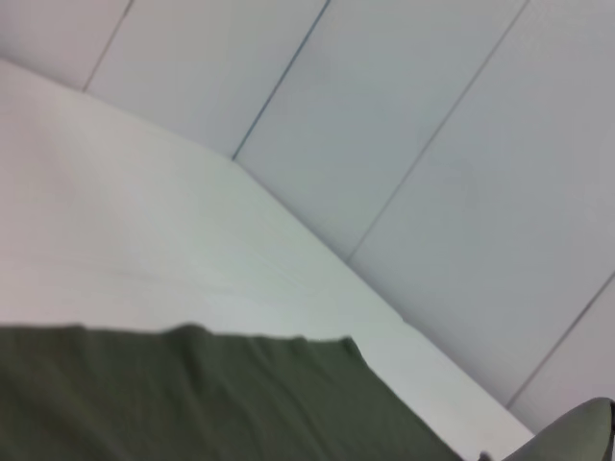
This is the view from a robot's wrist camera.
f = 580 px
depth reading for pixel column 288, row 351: 0.600 m
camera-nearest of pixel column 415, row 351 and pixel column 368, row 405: pixel column 368, row 405
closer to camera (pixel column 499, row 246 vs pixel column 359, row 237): pixel column 499, row 246
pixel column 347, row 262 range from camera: 1.178 m
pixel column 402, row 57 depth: 1.184 m
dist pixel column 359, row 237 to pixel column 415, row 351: 0.331 m
